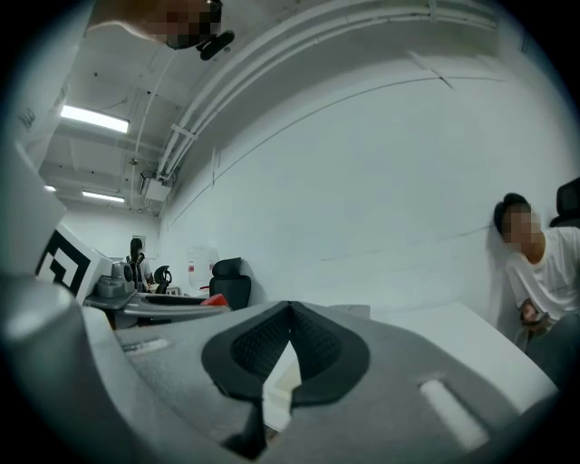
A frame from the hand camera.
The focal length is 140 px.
> The point at [190, 209] farther than the point at [400, 142] by? (Unit: meters) Just the number.
1.31
> Give an estimate of the distance between the point at [209, 275] and the point at [334, 144]. (Unit: meters) Just the number.
1.54
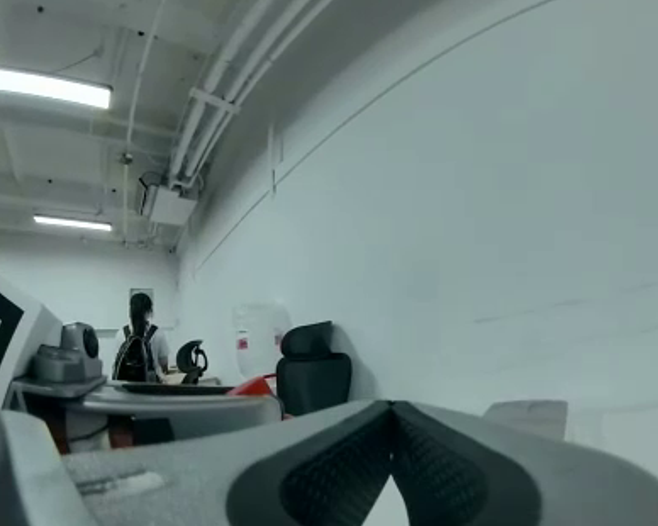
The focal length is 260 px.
> The point at [306, 109] farther than the point at [290, 448] by? (Unit: meters) Just the number.
1.59
> Give an estimate of the distance between the point at [290, 448] and the point at [368, 158]. (Unit: meters) Just the number.
1.19
